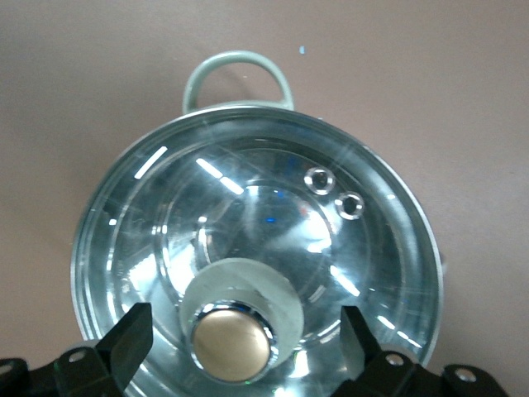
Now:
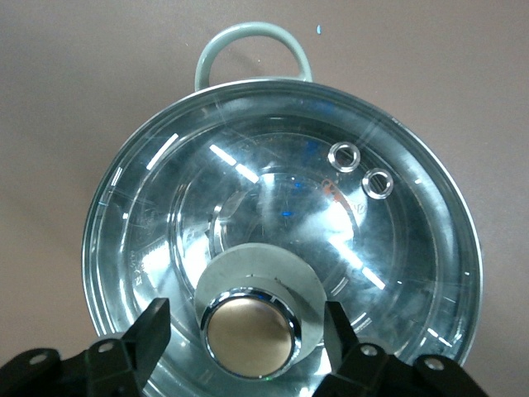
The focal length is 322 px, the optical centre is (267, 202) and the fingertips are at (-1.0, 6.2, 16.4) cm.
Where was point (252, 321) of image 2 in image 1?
[233, 331]
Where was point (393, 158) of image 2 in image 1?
[364, 179]
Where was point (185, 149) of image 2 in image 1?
[173, 164]
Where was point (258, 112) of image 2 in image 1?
[243, 133]
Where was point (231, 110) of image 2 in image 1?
[218, 131]
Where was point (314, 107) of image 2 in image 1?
[294, 131]
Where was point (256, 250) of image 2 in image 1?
[238, 264]
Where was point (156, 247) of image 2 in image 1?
[143, 256]
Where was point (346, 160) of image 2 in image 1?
[322, 181]
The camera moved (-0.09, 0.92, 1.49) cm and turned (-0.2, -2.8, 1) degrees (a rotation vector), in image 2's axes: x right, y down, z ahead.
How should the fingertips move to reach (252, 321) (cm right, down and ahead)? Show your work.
Same point in image 1: (233, 331)
Lens distortion: small
Without the rotation = (233, 331) rotated by (0.2, 2.8, -1) degrees = (251, 330)
Shift in y = 330 - 321 = 9 px, too small to triangulate
Depth by eye ~ 13.2 cm
Right of the camera = (x - centre x) * depth / focal length = (252 - 267) * 13.2 / 322 = -0.6 cm
Down from the camera = (y - centre y) * depth / focal length = (321 - 202) * 13.2 / 322 = 4.9 cm
From the fingertips = (right, down, depth) - fingertips = (-0.6, 4.9, 13.2) - (-1.0, 6.2, 16.4) = (0.4, -1.3, -3.2) cm
If I closed now, would that point be between the fingertips? maybe
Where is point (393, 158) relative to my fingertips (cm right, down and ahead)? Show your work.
Same point in image 1: (364, 179)
Lens distortion: small
Without the rotation = (364, 179) rotated by (0.2, 2.8, -1) degrees = (381, 176)
Shift in y = 176 - 158 = 18 px
Pixels from centre = 176 - 202 = -26 px
Depth = (focal length * move down - pixels from centre * move ahead) / shift = (322 * 0.92 - (-26) * 1.49) / 18 = (296.24 - (-38.74)) / 18 = 334.98 / 18 = 18.6 cm
Right of the camera = (x - centre x) * depth / focal length = (393 - 267) * 18.6 / 322 = 7.3 cm
Down from the camera = (y - centre y) * depth / focal length = (158 - 202) * 18.6 / 322 = -2.5 cm
From the fingertips = (right, down, depth) - fingertips = (7.3, -2.5, 18.6) - (-1.0, 6.2, 16.4) = (8.3, -8.7, 2.2) cm
If I closed now, would that point be between the fingertips? no
